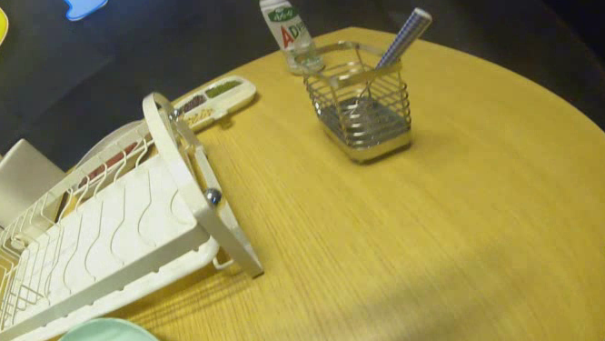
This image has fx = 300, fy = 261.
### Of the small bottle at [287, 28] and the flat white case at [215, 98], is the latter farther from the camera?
Yes

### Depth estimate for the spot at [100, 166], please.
36.8cm

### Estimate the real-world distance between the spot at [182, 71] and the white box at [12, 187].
53.6cm

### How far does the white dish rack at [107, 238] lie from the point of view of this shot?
29.1cm

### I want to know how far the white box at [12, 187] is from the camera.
30.2cm

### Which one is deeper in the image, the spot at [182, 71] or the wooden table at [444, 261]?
The spot at [182, 71]

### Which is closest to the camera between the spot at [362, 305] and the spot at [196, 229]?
The spot at [196, 229]

